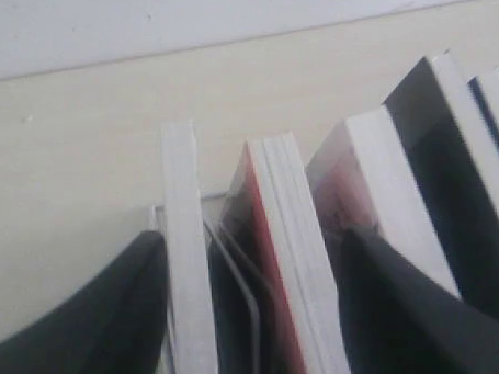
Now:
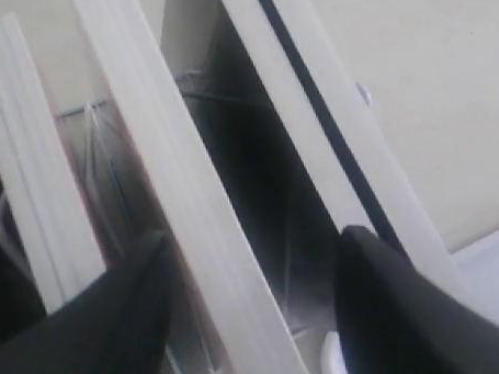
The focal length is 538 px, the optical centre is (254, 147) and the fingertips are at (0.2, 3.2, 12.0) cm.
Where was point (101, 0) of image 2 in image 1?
[366, 125]
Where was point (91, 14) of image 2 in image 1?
[359, 136]
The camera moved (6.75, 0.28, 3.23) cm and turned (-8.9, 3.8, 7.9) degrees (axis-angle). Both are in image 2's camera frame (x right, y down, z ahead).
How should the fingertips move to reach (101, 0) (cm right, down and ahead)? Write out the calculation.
Same point in image 1: (366, 125)
Lens distortion: small
Without the rotation = (366, 125) rotated by (8.9, -3.8, -7.9) degrees = (321, 28)
Disparity in x = 321 - 101 = 220 px
Pixels from centre = 321 - 254 = 67 px
Depth = (focal length · move right - pixels from centre · move ahead) / disparity = (538 · 6.75 - 67 · 3.23) / 220 = (3631.5 - 216.41) / 220 = 3415.09 / 220 = 15.5 cm
Right of the camera = (x - centre x) · depth / focal length = (101 - 254) · 15.5 / 538 = -4.4 cm
Down from the camera = (y - centre y) · depth / focal length = (0 - 147) · 15.5 / 538 = -4.2 cm
Offset = (right, down, depth) - fingertips = (-4.4, -4.2, 15.5) - (0.2, 3.2, 12.0) = (-4.6, -7.4, 3.5) cm
Would closing now pinch that exact spot? no
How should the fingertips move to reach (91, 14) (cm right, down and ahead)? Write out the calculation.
Same point in image 1: (359, 136)
Lens distortion: small
Without the rotation = (359, 136) rotated by (8.9, -3.8, -7.9) degrees = (316, 40)
Disparity in x = 316 - 91 = 225 px
Pixels from centre = 316 - 254 = 62 px
Depth = (focal length · move right - pixels from centre · move ahead) / disparity = (538 · 6.75 - 62 · 3.23) / 225 = (3631.5 - 200.26) / 225 = 3431.24 / 225 = 15.2 cm
Right of the camera = (x - centre x) · depth / focal length = (91 - 254) · 15.2 / 538 = -4.6 cm
Down from the camera = (y - centre y) · depth / focal length = (14 - 147) · 15.2 / 538 = -3.8 cm
Offset = (right, down, depth) - fingertips = (-4.6, -3.8, 15.2) - (0.2, 3.2, 12.0) = (-4.8, -7.0, 3.2) cm
Would closing now pinch that exact spot? no
